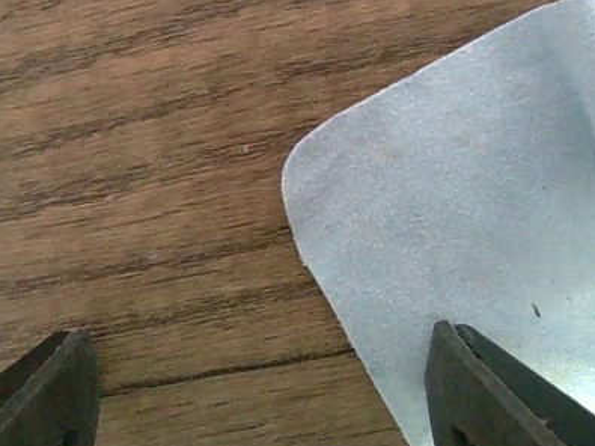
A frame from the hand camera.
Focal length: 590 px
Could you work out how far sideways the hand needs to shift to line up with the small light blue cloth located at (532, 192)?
4.3 cm to the right or so.
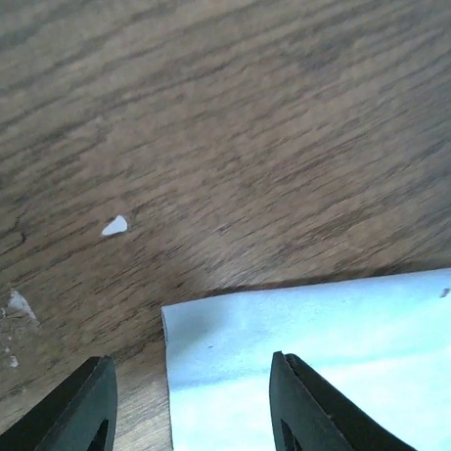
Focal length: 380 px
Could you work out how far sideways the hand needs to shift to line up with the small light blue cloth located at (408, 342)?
7.7 cm to the right or so.
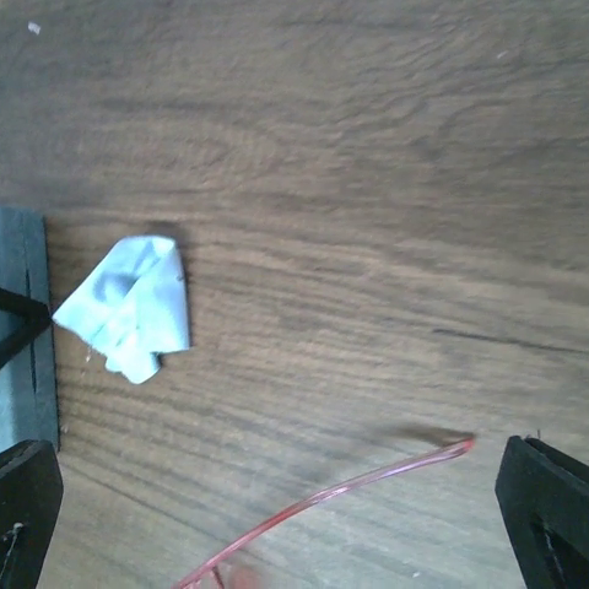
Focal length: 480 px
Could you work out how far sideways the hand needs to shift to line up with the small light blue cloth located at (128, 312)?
7.8 cm to the left or so.
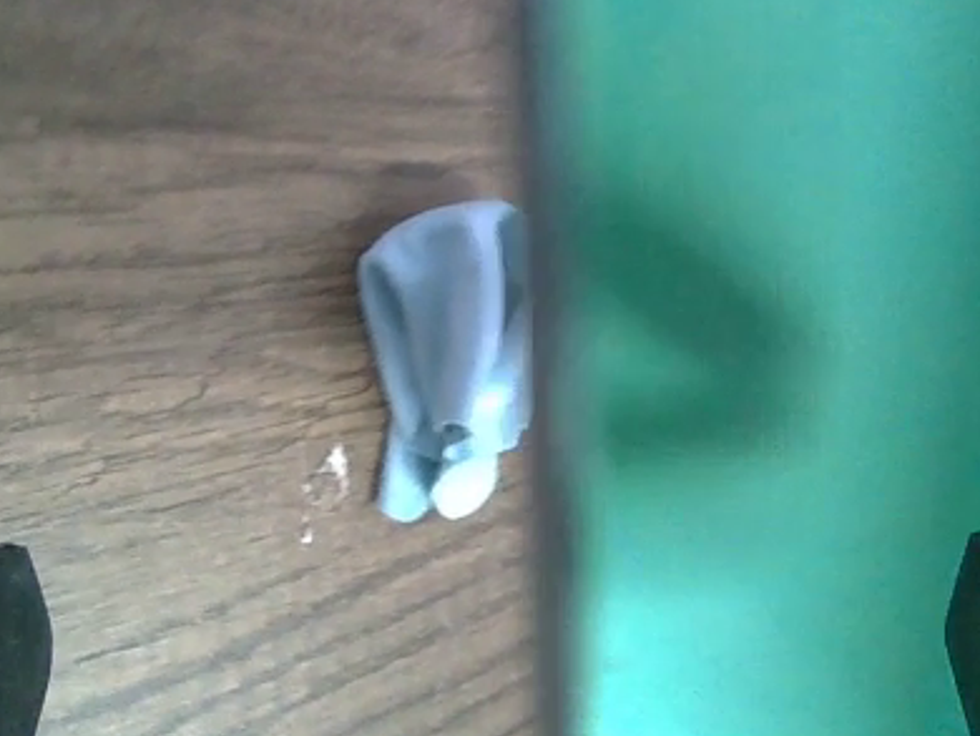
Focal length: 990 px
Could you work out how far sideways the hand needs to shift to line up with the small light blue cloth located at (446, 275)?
1.2 cm to the left or so.
